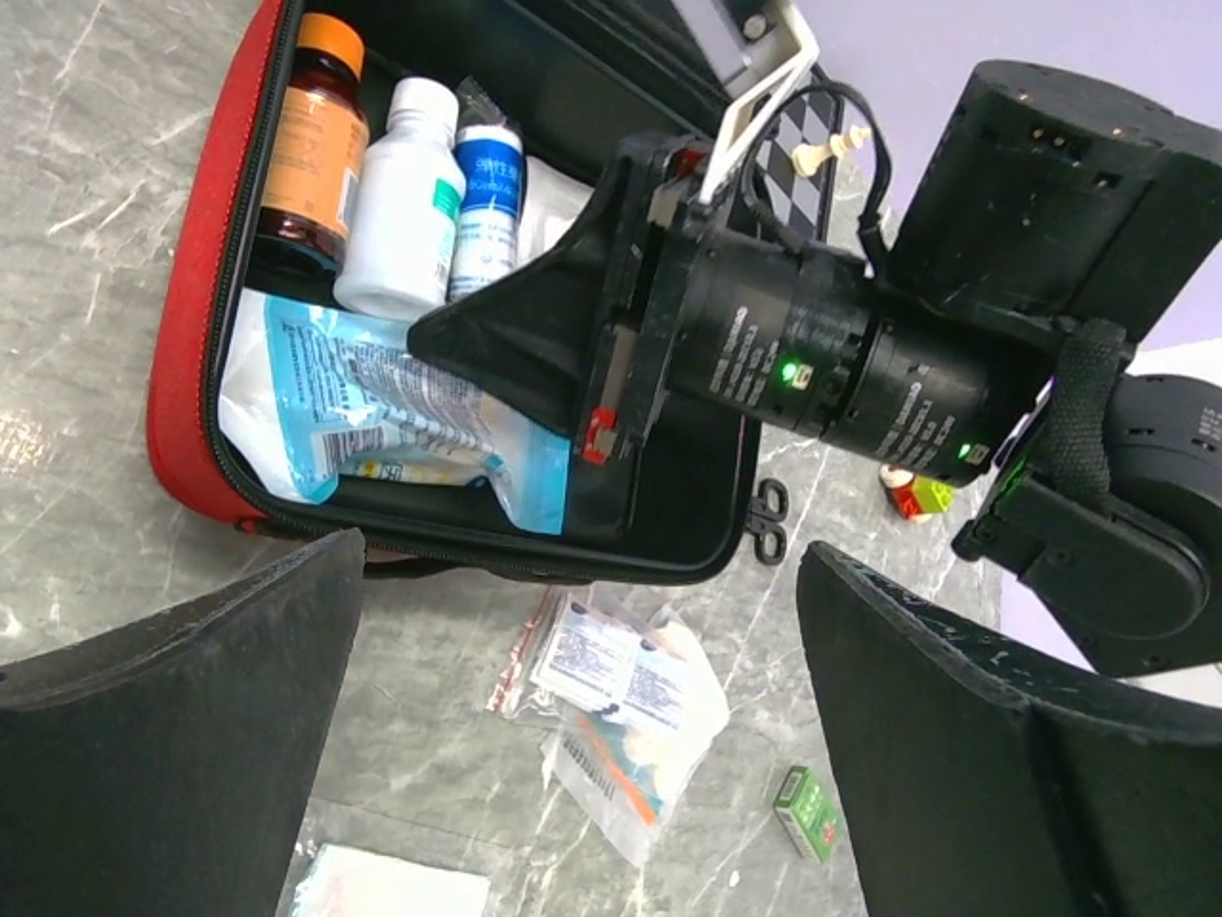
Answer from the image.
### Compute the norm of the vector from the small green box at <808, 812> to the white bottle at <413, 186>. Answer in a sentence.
The actual distance between the small green box at <808, 812> and the white bottle at <413, 186> is close to 46.4 cm.

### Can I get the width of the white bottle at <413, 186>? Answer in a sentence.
Edge to edge, the white bottle at <413, 186> spans 4.0 cm.

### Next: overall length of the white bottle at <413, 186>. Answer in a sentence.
Measured along its longest side, the white bottle at <413, 186> is about 10.5 cm.

